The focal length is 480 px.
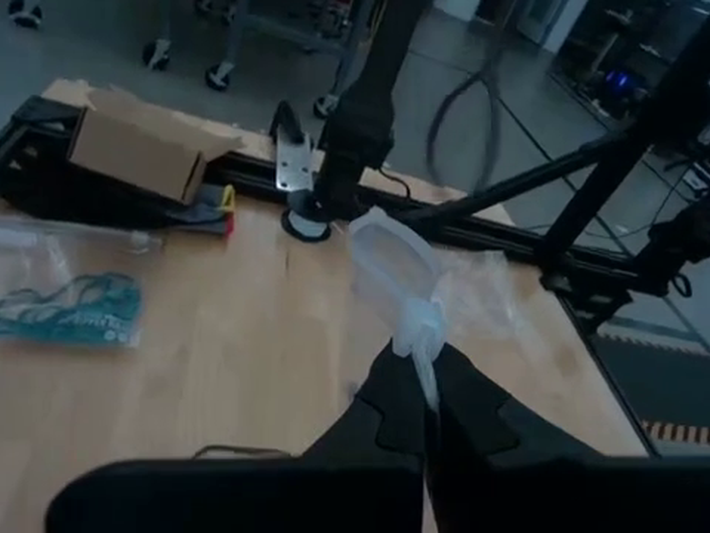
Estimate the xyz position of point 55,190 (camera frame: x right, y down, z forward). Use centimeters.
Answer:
(-29.6, -7.5, 48.4)

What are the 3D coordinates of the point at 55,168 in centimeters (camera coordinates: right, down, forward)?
(-31.1, -10.2, 50.8)

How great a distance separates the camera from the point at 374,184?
0.751 m

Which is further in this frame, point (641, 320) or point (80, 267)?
point (641, 320)

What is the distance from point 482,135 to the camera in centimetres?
353.2

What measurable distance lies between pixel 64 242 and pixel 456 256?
0.484m

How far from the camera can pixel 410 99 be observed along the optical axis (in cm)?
353.7

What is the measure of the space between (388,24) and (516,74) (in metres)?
5.394

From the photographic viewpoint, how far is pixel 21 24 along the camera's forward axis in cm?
228.9

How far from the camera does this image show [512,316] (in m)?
0.625

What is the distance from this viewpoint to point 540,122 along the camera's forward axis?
4437 mm

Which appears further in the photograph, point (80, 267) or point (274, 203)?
point (274, 203)

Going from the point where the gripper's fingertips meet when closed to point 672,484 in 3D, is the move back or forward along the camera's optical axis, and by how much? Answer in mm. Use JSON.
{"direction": "back", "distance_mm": 74}

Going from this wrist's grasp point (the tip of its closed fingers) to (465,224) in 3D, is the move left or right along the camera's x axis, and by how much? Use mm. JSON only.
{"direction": "right", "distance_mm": 159}

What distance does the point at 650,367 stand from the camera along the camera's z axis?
77.71 inches

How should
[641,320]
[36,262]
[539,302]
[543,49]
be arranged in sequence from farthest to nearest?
[543,49]
[641,320]
[539,302]
[36,262]

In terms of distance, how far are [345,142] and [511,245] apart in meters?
0.331

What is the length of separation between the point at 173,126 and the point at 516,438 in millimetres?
681

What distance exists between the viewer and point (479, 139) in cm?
344.3

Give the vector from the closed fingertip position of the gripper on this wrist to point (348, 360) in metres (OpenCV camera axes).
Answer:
(-0.021, 0.073, 0.367)

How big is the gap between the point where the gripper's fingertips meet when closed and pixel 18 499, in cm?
31.8

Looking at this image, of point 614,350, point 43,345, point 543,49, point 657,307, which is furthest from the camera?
point 543,49

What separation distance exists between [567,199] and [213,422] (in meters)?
3.284

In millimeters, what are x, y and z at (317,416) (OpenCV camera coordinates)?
(-32, 130, 416)

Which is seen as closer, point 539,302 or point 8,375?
point 8,375

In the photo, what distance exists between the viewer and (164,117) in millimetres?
671

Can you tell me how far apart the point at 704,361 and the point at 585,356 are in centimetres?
208.5
